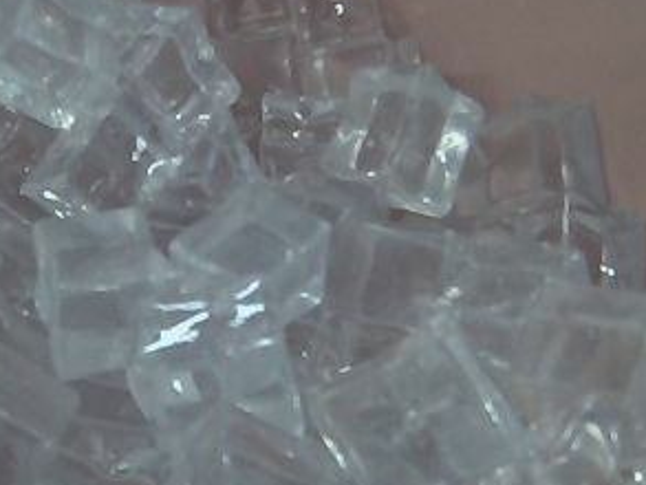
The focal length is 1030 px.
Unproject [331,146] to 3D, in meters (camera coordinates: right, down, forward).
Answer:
(0.002, -0.020, 0.213)

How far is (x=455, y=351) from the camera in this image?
0.160 meters

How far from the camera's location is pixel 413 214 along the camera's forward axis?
0.208 meters

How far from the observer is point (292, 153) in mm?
215

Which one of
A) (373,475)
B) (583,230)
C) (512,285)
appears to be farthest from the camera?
(583,230)

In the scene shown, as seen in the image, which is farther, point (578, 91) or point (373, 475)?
point (578, 91)

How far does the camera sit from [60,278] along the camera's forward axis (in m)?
0.179

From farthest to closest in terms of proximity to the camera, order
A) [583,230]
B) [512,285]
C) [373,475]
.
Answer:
1. [583,230]
2. [512,285]
3. [373,475]

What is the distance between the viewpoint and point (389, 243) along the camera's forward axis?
192 mm

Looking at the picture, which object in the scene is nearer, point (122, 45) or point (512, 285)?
point (512, 285)

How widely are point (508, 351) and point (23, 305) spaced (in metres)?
0.085

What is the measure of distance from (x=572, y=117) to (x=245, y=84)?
2.70 inches

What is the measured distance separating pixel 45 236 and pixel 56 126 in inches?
1.07

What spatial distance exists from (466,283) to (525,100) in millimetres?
53

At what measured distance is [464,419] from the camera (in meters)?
0.158

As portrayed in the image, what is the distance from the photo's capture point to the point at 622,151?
0.210 metres

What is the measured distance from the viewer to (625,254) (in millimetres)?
198

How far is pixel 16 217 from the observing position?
19.2cm

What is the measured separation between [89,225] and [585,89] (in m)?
0.105

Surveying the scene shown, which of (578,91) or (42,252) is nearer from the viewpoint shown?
(42,252)

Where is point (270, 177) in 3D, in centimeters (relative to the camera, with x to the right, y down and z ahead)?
(-1.1, -1.4, 21.5)

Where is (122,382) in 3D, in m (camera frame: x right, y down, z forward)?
(-0.035, 0.024, 0.175)

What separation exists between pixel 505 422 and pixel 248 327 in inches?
1.77
